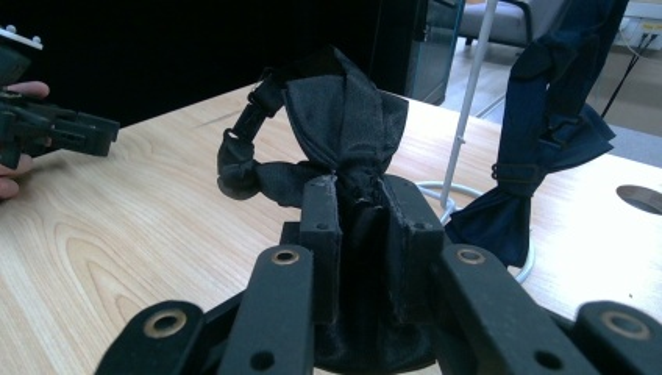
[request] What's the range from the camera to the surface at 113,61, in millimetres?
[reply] 947
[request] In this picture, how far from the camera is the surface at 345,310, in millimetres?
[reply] 89
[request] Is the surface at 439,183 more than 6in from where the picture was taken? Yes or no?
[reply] Yes.
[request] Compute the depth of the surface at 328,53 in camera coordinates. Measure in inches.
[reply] 6
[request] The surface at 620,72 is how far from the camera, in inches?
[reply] 44
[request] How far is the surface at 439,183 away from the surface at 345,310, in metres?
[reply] 0.28
